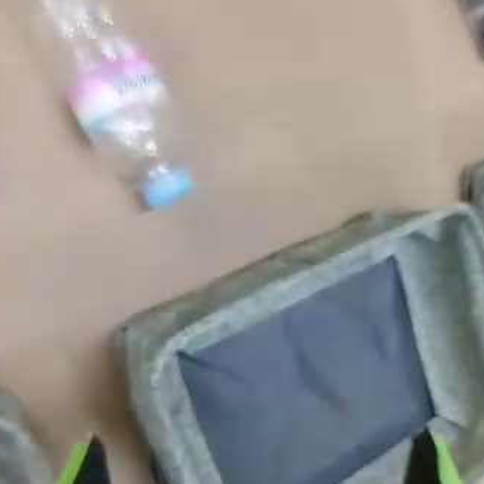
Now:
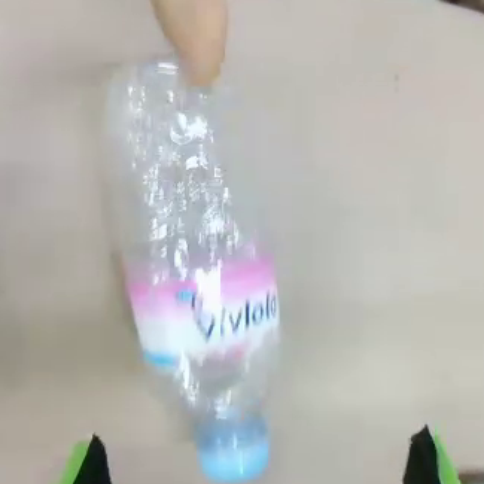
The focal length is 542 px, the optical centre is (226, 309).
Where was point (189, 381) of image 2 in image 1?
[120, 131]
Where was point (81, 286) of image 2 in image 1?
[40, 124]
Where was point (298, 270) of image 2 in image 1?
[172, 85]
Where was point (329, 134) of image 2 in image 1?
[163, 8]
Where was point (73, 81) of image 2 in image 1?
[5, 17]
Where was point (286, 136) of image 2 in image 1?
[137, 15]
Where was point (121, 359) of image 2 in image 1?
[78, 164]
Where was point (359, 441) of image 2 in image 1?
[265, 192]
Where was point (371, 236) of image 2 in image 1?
[212, 57]
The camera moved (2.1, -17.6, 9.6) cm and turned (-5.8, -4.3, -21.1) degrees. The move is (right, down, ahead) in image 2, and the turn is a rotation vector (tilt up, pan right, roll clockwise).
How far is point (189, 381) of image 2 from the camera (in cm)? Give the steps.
Match in image 1: (120, 131)
Lens distortion: too large to triangulate
Estimated depth ~ 20.3 cm
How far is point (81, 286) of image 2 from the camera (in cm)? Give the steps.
Match in image 1: (40, 124)
Lens distortion: too large to triangulate
Estimated depth ~ 22.4 cm
